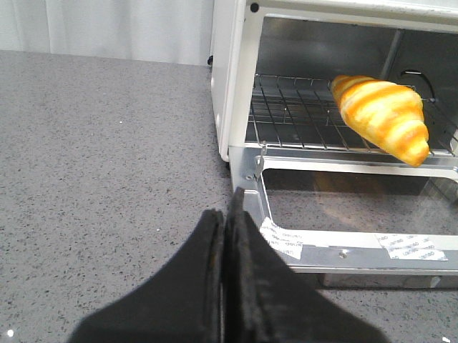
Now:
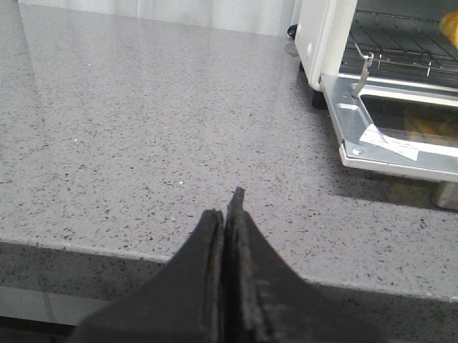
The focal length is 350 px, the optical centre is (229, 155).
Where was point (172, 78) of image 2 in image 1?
[89, 147]
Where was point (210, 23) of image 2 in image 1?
[130, 55]
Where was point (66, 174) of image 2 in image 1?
out of view
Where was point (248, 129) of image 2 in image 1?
[164, 213]
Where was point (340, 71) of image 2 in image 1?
[246, 140]
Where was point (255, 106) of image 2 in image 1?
[172, 178]
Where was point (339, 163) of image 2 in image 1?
hidden
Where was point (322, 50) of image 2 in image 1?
[227, 128]
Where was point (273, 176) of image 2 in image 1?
hidden
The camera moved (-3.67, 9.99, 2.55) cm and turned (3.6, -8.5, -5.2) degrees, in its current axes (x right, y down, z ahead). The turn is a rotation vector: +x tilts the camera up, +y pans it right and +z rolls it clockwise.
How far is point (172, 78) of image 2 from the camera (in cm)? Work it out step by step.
In image 1: (89, 147)
Lens distortion: small
Without the rotation = (89, 147) rotated by (-3.6, 8.5, 5.2) degrees = (147, 159)
Disparity in y = 159 - 78 = 81 px
Pixels from centre = 159 - 155 = 4 px
Depth = (focal length × move down - pixels from centre × move ahead) / disparity = (350 × 9.99 - 4 × 2.55) / 81 = (3496.5 - 10.2) / 81 = 3486.3 / 81 = 43.0 cm
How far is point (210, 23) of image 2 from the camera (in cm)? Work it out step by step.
In image 1: (130, 55)
Lens distortion: small
Without the rotation = (130, 55) rotated by (-3.6, 8.5, 5.2) degrees = (193, 75)
Disparity in y = 75 - 23 = 52 px
Pixels from centre = 75 - 155 = -80 px
Depth = (focal length × move down - pixels from centre × move ahead) / disparity = (350 × 9.99 - (-80) × 2.55) / 52 = (3496.5 - (-204)) / 52 = 3700.5 / 52 = 71.2 cm
